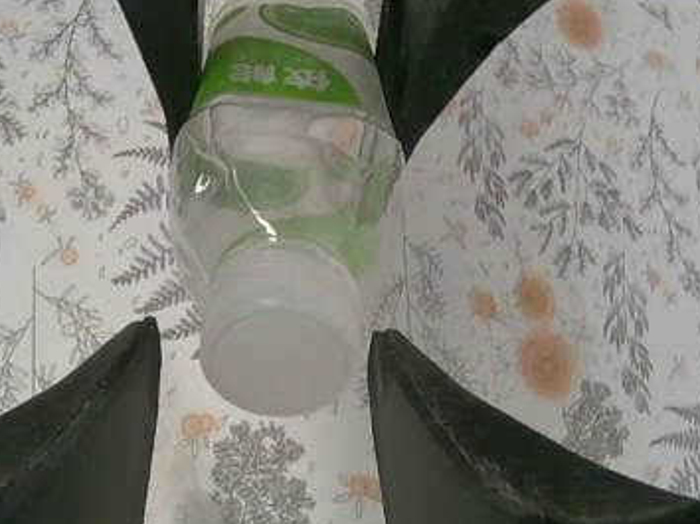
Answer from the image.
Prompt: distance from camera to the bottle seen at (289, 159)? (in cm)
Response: 18.0 cm.

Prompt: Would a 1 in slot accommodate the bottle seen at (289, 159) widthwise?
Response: No.

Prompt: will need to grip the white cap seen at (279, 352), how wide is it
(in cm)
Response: 3.2 cm.

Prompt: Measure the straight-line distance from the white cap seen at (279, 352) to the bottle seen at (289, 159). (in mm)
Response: 48 mm.

